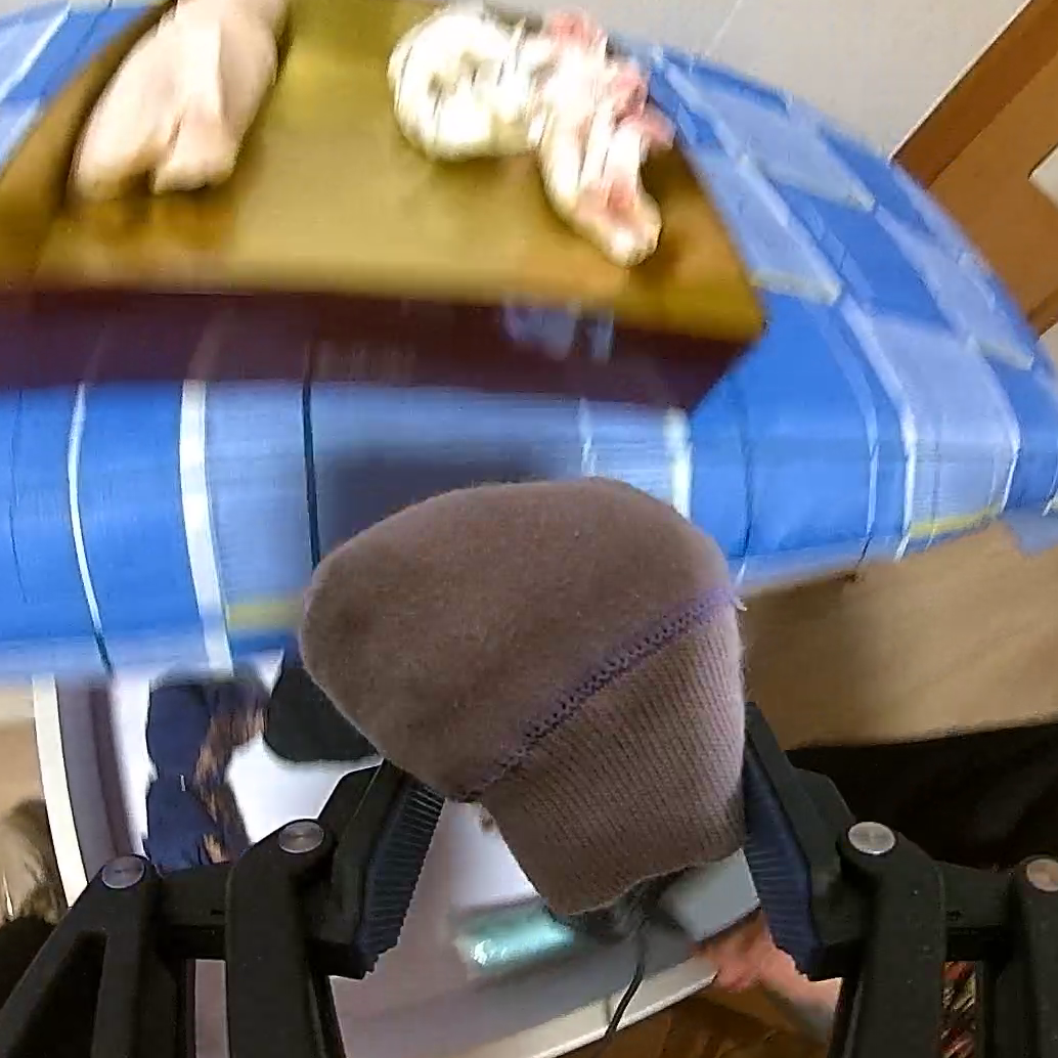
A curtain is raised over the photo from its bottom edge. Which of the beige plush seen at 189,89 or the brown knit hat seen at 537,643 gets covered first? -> The brown knit hat
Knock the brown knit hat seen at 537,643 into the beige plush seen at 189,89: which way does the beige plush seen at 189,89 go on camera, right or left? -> Left
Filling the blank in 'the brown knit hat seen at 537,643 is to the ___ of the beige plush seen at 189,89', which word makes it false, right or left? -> Left
